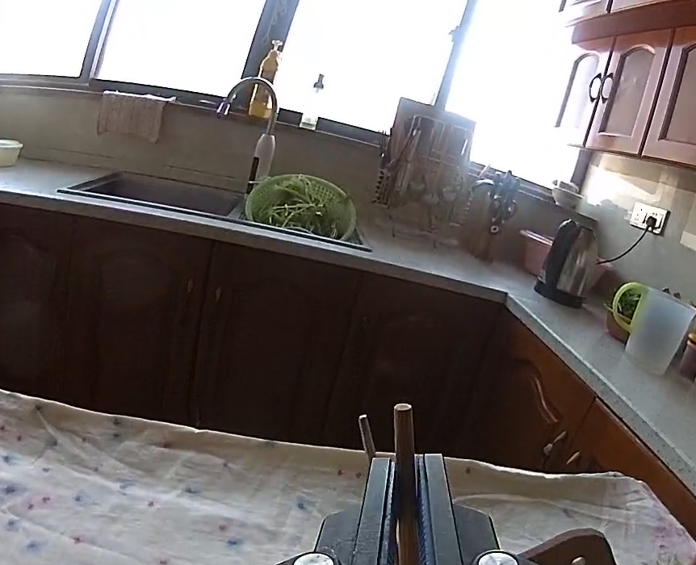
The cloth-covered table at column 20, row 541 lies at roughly 27.0 centimeters from the camera.
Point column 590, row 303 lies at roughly 136.2 centimeters from the camera.
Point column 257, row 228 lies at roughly 117.6 centimeters from the camera.
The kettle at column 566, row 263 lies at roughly 125.8 centimeters from the camera.
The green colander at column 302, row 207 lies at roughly 136.9 centimeters from the camera.
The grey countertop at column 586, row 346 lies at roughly 92.5 centimeters from the camera.
